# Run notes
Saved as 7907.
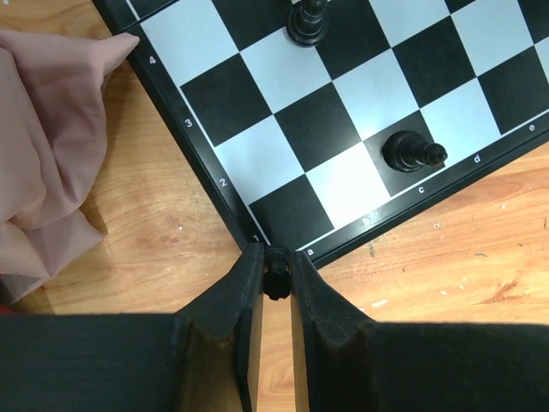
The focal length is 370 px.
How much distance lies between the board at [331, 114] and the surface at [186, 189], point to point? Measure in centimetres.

8.3 cm.

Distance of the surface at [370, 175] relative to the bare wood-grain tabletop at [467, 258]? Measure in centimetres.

8.3 cm.

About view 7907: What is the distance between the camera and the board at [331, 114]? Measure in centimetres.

17.6 cm.

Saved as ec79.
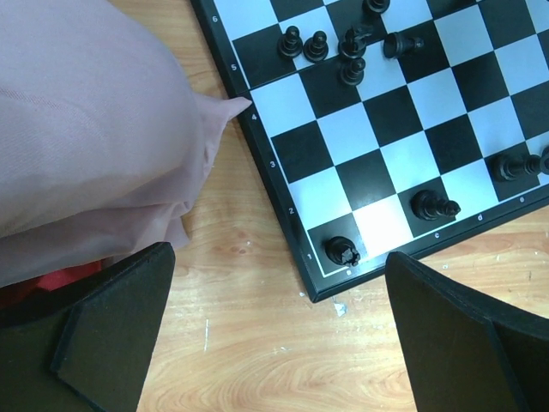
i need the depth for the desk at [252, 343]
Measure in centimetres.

25.5 cm.

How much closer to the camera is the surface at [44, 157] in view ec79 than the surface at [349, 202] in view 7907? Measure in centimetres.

8.4 cm.

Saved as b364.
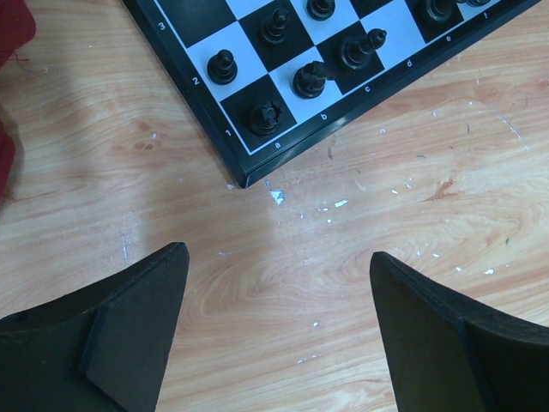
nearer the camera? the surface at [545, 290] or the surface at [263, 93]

The surface at [263, 93].

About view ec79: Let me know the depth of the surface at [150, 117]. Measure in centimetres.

13.9 cm.

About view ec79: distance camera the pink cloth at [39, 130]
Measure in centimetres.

9.8 cm.

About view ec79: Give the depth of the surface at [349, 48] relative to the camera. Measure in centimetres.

22.3 cm.

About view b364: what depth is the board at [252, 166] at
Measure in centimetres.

20.5 cm.

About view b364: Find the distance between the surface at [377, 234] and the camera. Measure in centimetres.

24.2 cm.

